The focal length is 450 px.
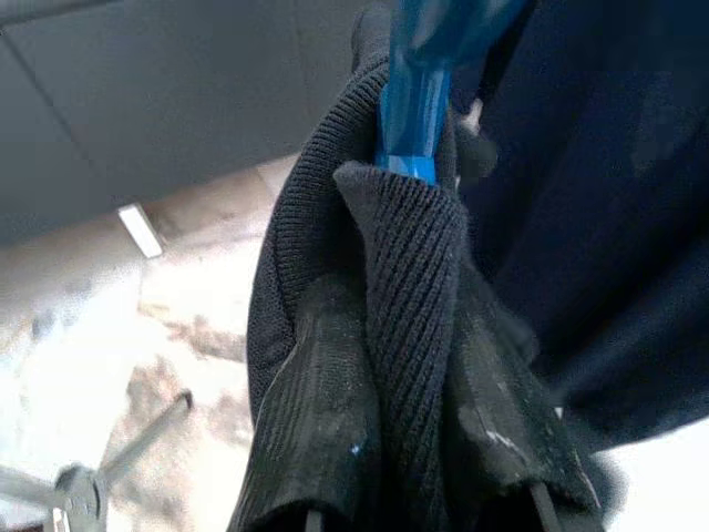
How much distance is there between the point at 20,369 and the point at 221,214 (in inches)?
18.41

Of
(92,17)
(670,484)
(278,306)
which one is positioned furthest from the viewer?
(670,484)

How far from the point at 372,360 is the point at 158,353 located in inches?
32.73

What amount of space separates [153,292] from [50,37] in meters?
0.463

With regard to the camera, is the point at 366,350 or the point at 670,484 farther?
the point at 670,484

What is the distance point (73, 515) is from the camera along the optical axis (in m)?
0.414

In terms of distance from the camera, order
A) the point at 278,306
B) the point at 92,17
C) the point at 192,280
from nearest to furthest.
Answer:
1. the point at 278,306
2. the point at 92,17
3. the point at 192,280

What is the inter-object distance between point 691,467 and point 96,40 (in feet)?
3.532

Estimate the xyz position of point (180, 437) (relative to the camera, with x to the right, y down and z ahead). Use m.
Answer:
(-0.280, 0.267, 0.707)

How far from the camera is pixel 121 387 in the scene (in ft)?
2.494

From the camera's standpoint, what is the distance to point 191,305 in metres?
0.858

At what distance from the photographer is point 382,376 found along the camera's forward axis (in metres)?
0.059

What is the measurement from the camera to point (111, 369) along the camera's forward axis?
78.1cm

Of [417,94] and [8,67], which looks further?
[8,67]

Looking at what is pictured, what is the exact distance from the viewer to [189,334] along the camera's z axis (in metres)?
0.822

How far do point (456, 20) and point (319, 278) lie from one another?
0.055 metres

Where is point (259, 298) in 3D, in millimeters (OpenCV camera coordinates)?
(-23, 7, 105)

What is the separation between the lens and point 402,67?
0.201 feet

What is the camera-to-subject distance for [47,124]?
63.7 centimetres

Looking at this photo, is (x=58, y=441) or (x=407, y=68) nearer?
(x=407, y=68)

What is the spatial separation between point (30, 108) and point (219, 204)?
17.33 inches

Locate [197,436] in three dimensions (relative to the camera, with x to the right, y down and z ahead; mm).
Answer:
(-253, 265, 708)

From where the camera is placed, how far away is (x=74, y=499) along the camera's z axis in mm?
418
